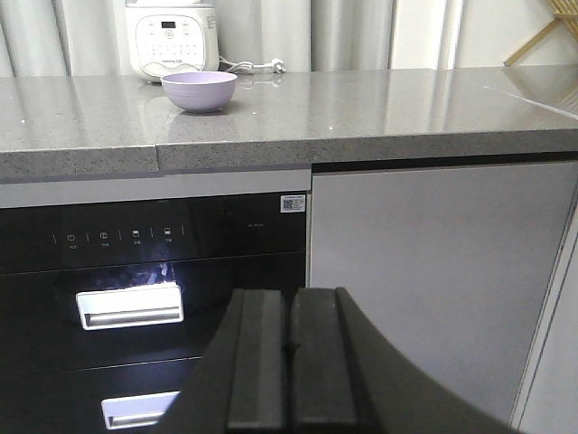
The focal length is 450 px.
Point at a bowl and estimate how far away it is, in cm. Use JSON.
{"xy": [198, 91], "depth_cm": 75.0}
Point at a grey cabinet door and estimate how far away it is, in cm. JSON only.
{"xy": [433, 280], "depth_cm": 80.6}
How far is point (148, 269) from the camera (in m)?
0.724
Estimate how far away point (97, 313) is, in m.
0.742
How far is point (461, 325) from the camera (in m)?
0.860
